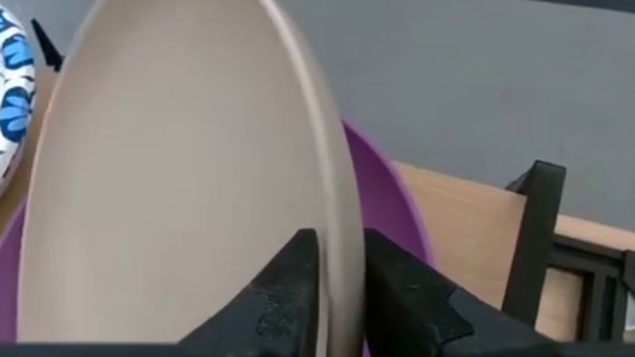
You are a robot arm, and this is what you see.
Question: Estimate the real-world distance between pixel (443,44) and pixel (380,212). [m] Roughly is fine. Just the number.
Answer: 1.29

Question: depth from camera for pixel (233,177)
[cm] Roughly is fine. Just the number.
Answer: 15

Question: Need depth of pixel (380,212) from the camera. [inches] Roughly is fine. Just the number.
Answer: 7

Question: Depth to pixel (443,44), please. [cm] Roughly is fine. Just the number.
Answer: 135

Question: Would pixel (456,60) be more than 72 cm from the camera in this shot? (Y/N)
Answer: Y

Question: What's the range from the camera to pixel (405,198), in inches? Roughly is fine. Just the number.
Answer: 6

